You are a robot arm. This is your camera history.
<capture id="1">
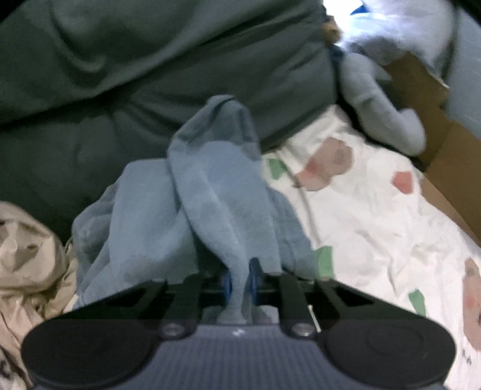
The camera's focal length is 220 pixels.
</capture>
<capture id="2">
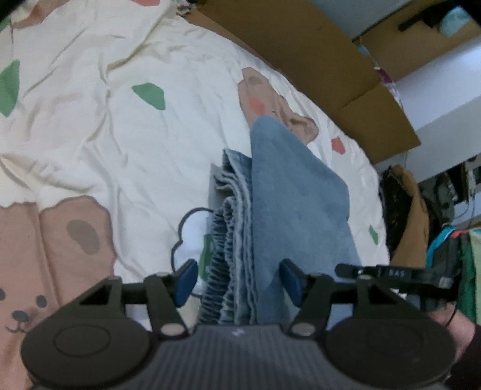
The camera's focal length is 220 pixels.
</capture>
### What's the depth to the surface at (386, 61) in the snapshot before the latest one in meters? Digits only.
0.409

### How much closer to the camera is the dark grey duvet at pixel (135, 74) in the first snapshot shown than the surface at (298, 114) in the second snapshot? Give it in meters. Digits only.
0.187

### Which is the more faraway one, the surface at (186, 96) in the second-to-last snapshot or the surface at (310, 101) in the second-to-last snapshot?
surface at (310, 101) in the second-to-last snapshot

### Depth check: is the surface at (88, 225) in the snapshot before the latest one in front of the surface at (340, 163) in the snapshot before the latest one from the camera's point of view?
yep

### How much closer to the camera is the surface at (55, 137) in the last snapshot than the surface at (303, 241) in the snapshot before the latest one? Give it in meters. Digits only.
0.099

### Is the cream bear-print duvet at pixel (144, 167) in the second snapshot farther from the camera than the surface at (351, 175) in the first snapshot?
nope

